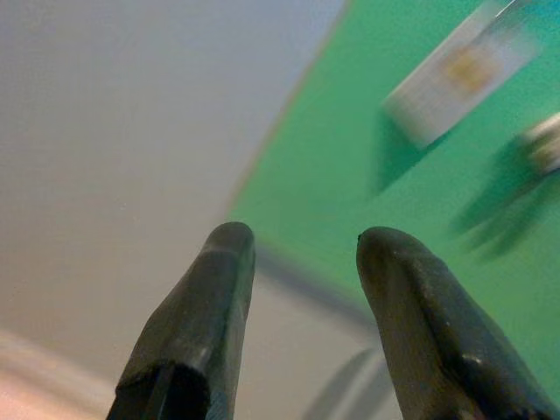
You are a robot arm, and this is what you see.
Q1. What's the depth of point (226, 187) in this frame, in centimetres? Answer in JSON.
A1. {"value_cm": 35.8}

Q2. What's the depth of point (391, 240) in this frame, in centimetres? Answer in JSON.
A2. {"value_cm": 8.7}

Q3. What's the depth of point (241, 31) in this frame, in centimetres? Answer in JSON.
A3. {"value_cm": 28.0}

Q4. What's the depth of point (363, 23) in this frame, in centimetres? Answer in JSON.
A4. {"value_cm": 25.4}

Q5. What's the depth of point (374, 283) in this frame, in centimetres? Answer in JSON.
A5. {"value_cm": 8.7}

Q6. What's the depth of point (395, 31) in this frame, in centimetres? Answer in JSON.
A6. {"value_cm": 25.0}

